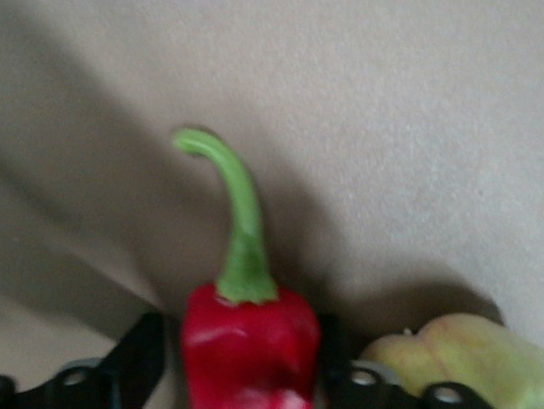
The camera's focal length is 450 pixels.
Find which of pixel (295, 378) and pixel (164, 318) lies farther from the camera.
It's pixel (164, 318).
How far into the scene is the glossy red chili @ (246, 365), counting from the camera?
The glossy red chili @ (246, 365) sits about 12.5 cm away.
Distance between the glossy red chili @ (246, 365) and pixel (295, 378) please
They're about 1.5 cm apart.
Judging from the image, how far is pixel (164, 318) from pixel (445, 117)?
Somewhere around 10.9 cm.
